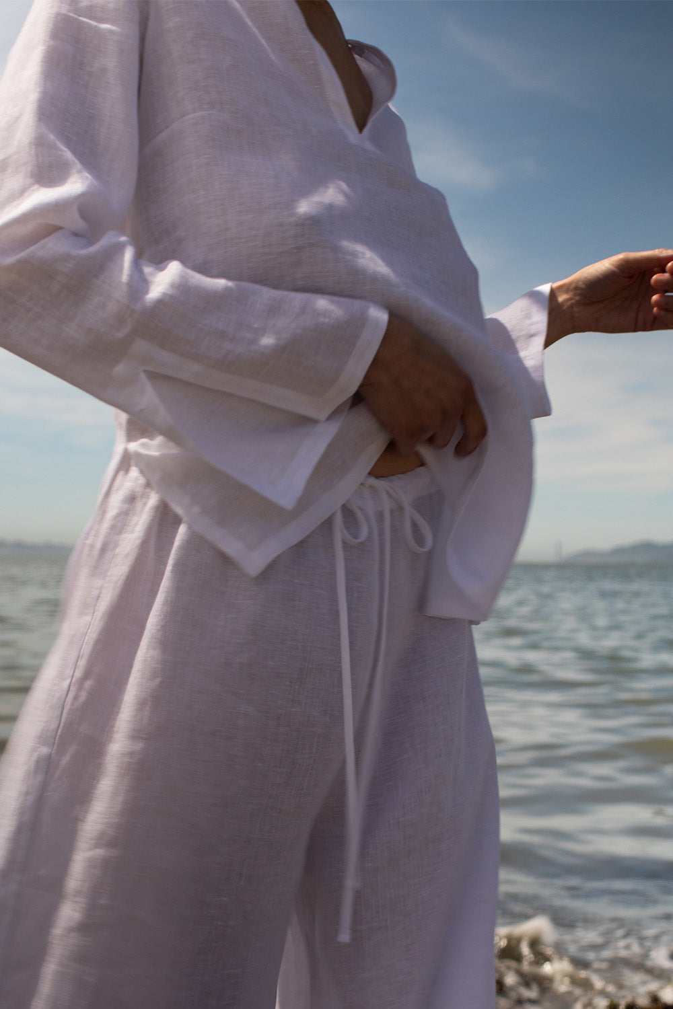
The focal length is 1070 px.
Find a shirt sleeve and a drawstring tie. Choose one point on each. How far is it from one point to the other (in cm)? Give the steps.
Shirt sleeve: at (525, 342), depth ≈ 106.5 cm
Drawstring tie: at (376, 678), depth ≈ 90.5 cm
Offset in the image plane ≈ 34.4 cm
Depth offset = 106.5 - 90.5 = 16.0 cm
Straight-line distance = sqrt(offset in the image plane^2 + depth offset^2) = sqrt(34.4^2 + 16.0^2) = 37.9 cm
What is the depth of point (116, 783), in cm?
80.6
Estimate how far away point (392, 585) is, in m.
0.924
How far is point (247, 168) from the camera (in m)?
0.872
